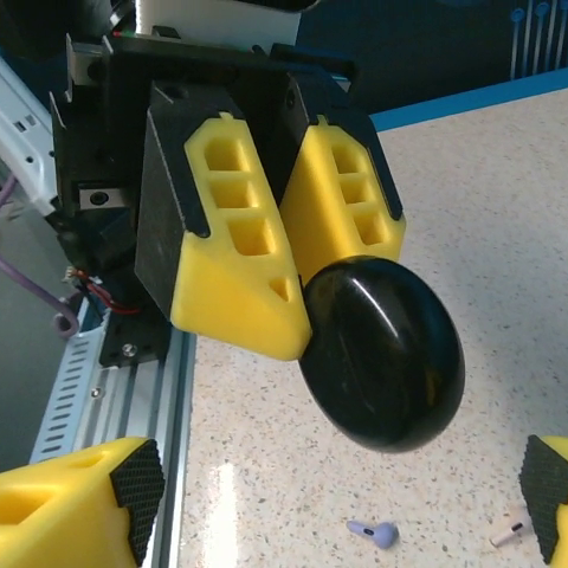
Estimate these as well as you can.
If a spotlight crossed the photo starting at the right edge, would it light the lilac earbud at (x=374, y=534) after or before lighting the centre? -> Before
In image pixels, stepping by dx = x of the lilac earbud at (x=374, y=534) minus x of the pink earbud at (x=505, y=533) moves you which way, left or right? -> Left
